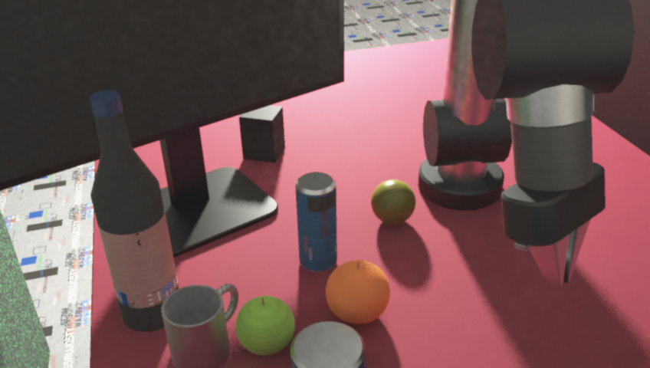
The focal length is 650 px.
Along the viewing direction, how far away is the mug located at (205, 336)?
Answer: 72.0 cm
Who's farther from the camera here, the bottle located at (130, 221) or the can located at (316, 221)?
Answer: the can
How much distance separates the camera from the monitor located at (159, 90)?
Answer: 89.0 cm
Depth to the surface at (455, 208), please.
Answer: 100.7 cm
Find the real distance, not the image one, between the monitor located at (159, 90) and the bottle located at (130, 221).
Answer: 24.0 cm
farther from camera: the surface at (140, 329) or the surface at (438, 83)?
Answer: the surface at (438, 83)
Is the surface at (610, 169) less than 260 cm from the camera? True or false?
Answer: true
